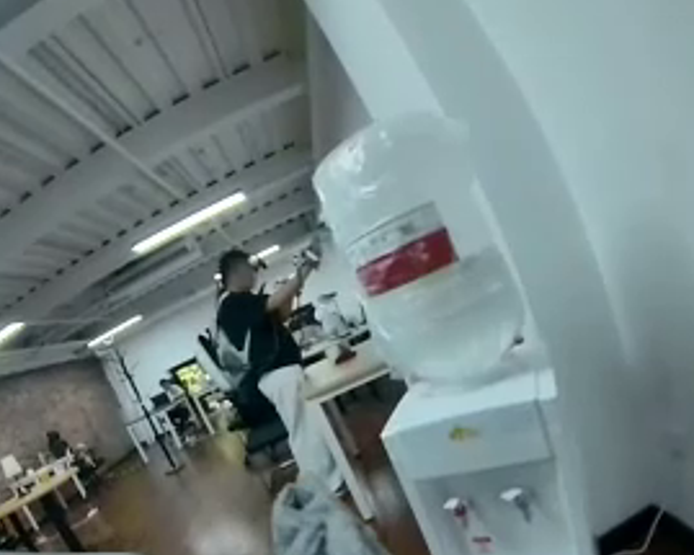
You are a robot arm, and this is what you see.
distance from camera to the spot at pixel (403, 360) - 663 millimetres.
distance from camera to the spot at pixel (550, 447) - 510 millimetres.
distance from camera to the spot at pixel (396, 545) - 1430 millimetres.
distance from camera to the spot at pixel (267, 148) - 3952 millimetres.
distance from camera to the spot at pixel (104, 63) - 2003 millimetres.
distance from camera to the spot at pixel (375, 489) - 2001 millimetres.
